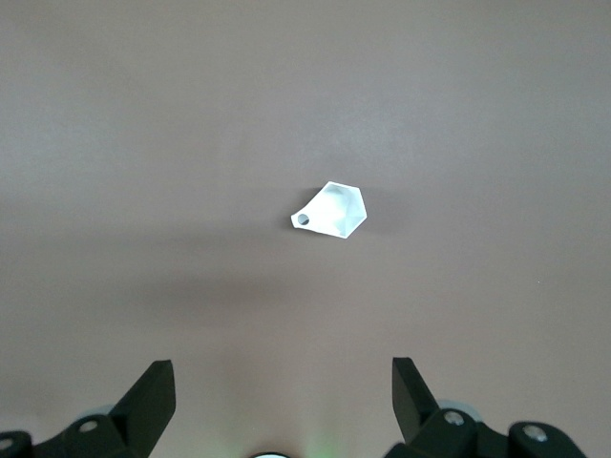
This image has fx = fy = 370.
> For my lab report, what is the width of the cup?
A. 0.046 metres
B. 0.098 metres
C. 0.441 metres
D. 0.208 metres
B. 0.098 metres
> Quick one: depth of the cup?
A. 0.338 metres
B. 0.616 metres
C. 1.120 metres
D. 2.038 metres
B. 0.616 metres
